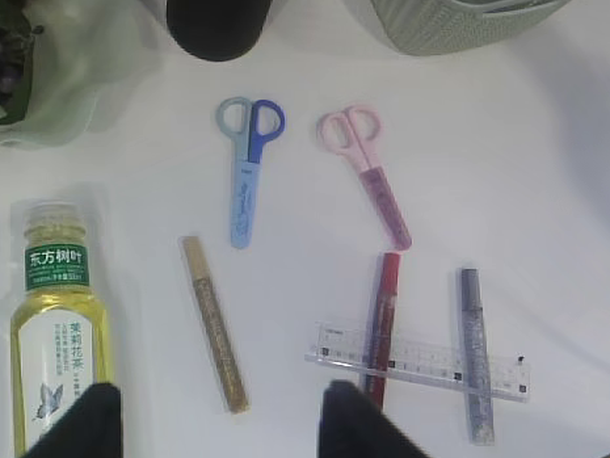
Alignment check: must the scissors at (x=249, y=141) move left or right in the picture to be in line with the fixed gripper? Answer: Left.
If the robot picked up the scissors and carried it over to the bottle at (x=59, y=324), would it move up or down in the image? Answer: Down.
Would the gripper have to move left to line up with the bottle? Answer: Yes.
